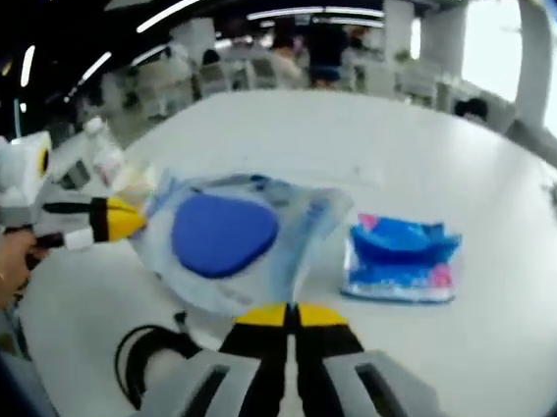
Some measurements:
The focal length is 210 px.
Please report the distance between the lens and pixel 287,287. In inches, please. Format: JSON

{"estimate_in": 4.9}

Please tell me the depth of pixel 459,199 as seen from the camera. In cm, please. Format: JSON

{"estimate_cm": 24.7}

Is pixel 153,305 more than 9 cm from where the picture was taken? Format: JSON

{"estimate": true}

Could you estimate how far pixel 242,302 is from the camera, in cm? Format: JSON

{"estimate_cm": 13.1}

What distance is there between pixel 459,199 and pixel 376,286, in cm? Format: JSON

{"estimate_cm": 23.5}

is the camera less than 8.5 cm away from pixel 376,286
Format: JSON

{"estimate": false}

